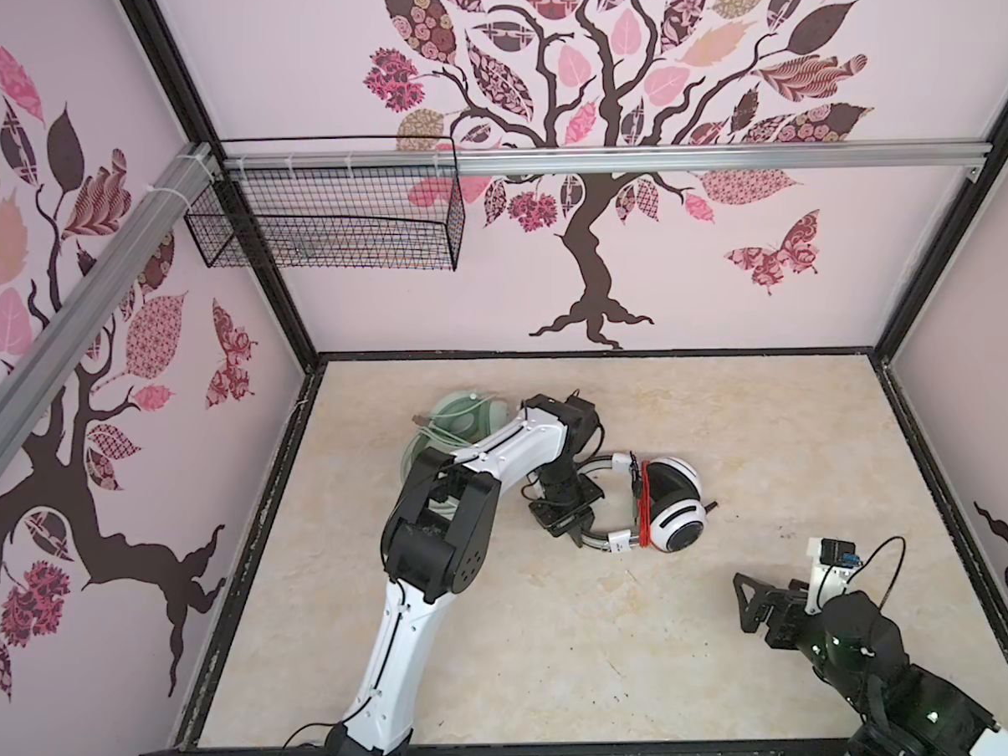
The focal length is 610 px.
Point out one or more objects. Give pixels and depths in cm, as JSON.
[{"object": "black wire basket", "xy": [414, 219], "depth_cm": 81.0}]
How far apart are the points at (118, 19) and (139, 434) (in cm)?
51.6
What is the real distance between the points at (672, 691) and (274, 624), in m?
0.58
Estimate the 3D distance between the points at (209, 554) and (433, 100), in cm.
77.0
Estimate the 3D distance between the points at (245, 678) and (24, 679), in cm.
27.0
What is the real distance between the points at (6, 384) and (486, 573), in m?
0.61
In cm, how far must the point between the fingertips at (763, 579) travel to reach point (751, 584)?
7.9
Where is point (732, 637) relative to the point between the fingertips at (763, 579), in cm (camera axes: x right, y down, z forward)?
-2.6, 10.0, 6.0
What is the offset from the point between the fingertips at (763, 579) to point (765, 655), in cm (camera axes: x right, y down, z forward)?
1.7, 11.9, 4.2
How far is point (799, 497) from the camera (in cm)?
102.5
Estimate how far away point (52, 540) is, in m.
0.66
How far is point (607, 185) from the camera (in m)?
1.00
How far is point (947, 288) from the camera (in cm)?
110.3
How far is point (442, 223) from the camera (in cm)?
82.6
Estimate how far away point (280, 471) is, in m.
1.12
